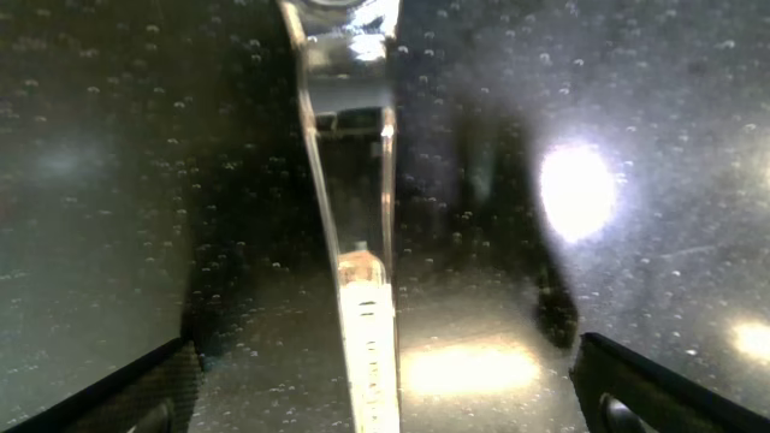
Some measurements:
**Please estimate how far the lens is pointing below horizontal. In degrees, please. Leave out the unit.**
69

